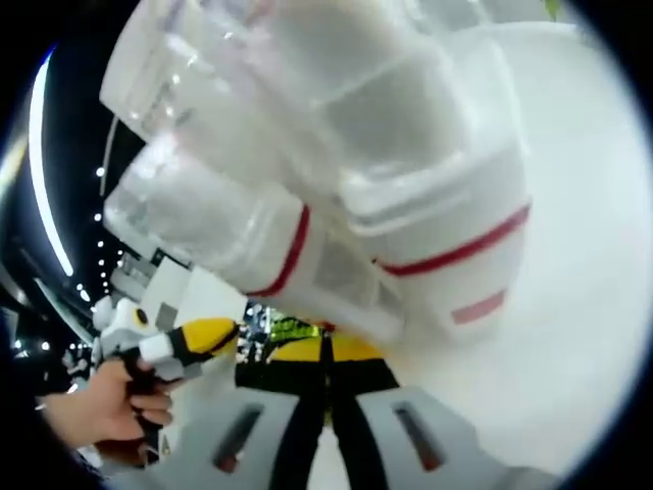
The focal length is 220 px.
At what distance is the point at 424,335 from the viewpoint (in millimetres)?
89

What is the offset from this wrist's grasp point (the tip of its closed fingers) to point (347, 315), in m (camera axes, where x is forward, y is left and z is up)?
(-0.061, 0.005, 0.032)

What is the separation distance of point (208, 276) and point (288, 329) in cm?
27.6

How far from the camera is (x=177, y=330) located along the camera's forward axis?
14.0cm

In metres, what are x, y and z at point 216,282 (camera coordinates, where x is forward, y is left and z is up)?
(0.300, 0.174, -0.062)

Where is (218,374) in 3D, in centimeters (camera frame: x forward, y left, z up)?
(17.2, 11.5, -13.9)

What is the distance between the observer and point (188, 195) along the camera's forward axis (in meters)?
0.042

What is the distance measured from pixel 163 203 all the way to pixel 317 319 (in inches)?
2.21

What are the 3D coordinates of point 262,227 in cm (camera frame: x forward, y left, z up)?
(4.9, 1.5, 0.4)

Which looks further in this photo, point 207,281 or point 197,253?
point 207,281

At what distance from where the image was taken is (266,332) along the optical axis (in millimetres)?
158

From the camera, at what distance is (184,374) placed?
133 mm

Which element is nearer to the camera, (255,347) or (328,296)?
(328,296)

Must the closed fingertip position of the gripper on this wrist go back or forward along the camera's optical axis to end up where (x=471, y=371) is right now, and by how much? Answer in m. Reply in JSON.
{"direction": "back", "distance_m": 0.064}

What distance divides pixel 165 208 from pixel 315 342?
9.3 centimetres

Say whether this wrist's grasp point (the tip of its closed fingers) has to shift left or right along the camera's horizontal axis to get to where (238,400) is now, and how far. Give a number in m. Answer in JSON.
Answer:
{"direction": "left", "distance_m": 0.040}

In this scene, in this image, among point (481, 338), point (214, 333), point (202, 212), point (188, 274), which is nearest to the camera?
point (202, 212)

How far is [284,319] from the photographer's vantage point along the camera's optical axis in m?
0.154

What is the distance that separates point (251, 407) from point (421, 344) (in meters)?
0.079

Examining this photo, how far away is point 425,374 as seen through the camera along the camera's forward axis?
7.7cm

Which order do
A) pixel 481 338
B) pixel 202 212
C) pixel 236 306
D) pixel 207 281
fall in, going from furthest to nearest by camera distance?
pixel 207 281 > pixel 236 306 > pixel 481 338 > pixel 202 212

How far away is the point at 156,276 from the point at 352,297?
2.143 m

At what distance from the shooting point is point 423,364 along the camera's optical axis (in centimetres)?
8.0

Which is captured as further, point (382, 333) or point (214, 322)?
point (214, 322)

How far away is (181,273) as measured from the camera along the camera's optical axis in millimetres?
1583

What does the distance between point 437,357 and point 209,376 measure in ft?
0.767

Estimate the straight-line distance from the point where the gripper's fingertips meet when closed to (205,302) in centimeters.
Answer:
26.5
